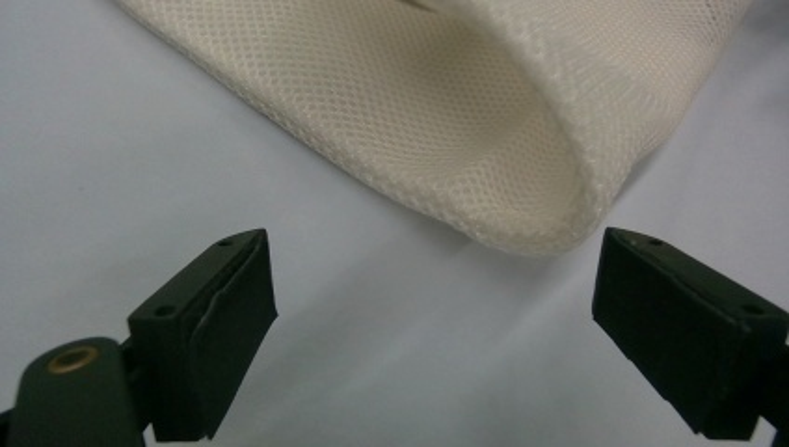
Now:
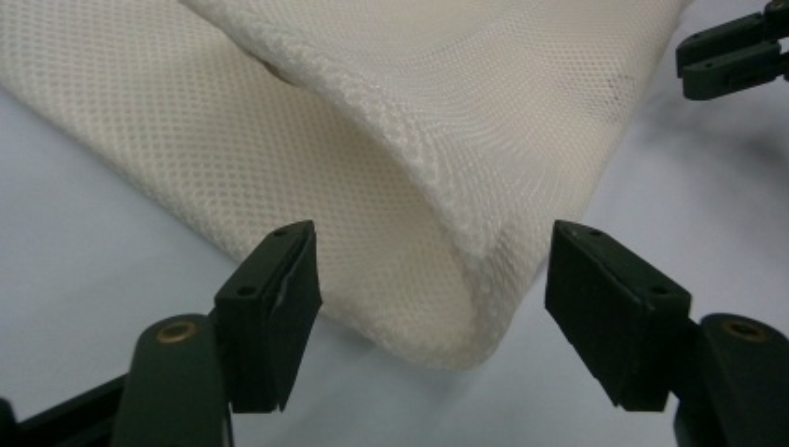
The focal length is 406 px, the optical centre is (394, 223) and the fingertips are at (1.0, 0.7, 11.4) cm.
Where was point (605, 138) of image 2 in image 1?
[700, 59]
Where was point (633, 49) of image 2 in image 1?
out of view
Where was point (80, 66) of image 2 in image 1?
out of view
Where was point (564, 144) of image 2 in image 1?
[655, 62]
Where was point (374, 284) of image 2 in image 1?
[469, 179]
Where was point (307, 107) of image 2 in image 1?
[404, 20]
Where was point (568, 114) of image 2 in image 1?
[658, 34]
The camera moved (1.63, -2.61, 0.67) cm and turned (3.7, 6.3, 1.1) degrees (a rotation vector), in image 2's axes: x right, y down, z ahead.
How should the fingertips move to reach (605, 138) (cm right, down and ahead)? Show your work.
Match in image 1: (700, 59)
Lens distortion: small
Corrected for the turn = (700, 59) rotated by (-3.7, -6.3, -1.1) degrees = (627, 94)
Parallax in y = 94 − 138 = -44 px
Pixels from centre = 94 − 223 = -129 px
Depth = (focal length × move down − pixels from centre × move ahead) ÷ parallax = (406 × (-2.61) − (-129) × 0.67) ÷ (-44) = (-1059.66 − (-86.43)) ÷ (-44) = -973.23 ÷ (-44) = 22.1 cm
Right of the camera = (x − centre x) × depth ÷ focal length = (605 − 394) × 22.1 ÷ 406 = 11.5 cm
Down from the camera = (y − centre y) × depth ÷ focal length = (138 − 223) × 22.1 ÷ 406 = -4.6 cm
From the fingertips = (right, down, depth) − fingertips = (11.5, -4.6, 22.1) − (1.0, 0.7, 11.4) = (10.5, -5.3, 10.7) cm
If I closed now, would that point be between the fingertips? no
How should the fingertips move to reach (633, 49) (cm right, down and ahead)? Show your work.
Match in image 1: out of view, so can't triangulate
Estimated depth ≈ 26.2 cm
Right of the camera ≈ 15.6 cm
Down from the camera ≈ -11.4 cm
From the fingertips = (right, down, depth) − fingertips = (15.6, -11.4, 26.2) − (1.0, 0.7, 11.4) = (14.6, -12.1, 14.8) cm
If I closed now, would that point be between the fingertips? no
